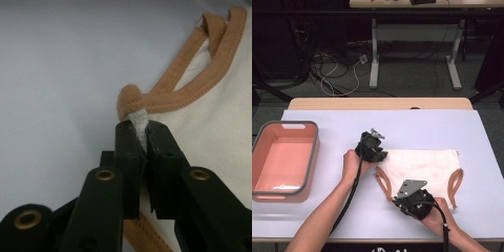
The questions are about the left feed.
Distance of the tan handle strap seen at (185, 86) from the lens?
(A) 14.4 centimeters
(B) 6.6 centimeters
(A)
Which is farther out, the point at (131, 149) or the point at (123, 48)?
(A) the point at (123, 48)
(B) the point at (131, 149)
(A)
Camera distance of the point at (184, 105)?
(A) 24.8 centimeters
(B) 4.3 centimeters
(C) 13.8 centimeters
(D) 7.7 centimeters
(C)
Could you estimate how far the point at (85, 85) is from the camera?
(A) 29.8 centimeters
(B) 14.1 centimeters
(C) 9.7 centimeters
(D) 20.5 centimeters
(B)
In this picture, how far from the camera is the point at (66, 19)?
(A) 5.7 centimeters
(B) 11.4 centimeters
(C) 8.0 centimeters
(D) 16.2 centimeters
(D)
